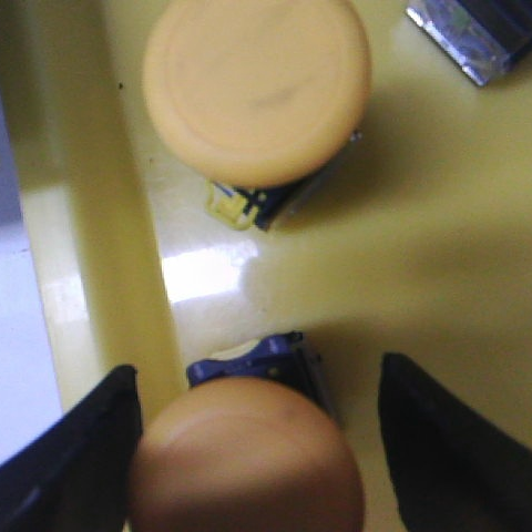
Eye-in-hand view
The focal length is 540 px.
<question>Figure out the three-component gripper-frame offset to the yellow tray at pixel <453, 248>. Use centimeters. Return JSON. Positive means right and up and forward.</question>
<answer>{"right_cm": 5.4, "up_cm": 1.6, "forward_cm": 5.2}</answer>
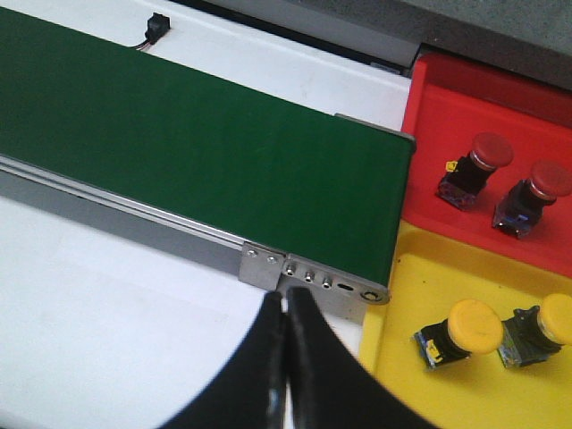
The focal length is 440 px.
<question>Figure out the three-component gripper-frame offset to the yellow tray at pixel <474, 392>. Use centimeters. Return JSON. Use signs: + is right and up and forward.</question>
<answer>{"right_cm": 14.5, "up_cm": -19.0, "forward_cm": 17.7}</answer>
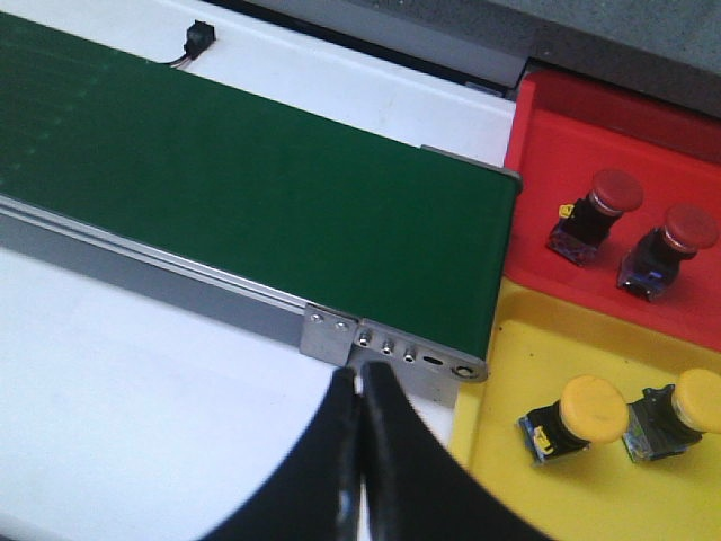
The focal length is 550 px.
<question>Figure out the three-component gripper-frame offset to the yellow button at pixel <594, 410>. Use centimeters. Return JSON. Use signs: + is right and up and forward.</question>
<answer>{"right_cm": 12.5, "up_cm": -11.5, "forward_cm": 16.0}</answer>
